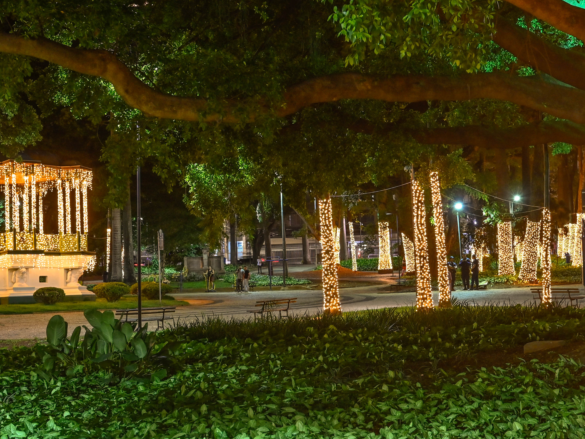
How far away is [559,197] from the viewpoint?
45.3 meters

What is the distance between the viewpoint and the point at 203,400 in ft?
34.8

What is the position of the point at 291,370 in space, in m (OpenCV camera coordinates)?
(-0.01, 2.07, 13.19)

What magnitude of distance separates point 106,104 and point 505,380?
9.15m

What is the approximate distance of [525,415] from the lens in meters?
9.21

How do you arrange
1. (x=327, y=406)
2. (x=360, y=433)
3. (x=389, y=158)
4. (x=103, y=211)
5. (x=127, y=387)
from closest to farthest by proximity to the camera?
(x=360, y=433) → (x=327, y=406) → (x=127, y=387) → (x=389, y=158) → (x=103, y=211)

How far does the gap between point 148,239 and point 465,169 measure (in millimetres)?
39146

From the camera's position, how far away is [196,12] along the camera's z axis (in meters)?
15.6

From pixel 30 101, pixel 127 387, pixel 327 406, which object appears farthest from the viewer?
pixel 30 101

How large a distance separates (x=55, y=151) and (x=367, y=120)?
2976cm

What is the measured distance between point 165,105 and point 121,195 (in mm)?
9587

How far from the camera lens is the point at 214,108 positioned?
41.1 ft

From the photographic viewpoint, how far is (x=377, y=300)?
36943 mm

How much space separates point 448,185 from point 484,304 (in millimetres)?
9170

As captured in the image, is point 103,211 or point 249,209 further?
point 103,211

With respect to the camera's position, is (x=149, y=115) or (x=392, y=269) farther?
(x=392, y=269)

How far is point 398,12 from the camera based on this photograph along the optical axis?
1040 centimetres

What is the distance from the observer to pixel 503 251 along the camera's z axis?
47.6 meters

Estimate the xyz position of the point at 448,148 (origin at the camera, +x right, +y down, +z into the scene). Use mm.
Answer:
(3729, -1702, 22923)

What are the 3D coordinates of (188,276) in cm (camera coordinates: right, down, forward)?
(-683, 372, 6348)

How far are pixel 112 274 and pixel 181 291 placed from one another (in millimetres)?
4249

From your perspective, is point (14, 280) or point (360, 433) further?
point (14, 280)

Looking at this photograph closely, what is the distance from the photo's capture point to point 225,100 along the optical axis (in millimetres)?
12575
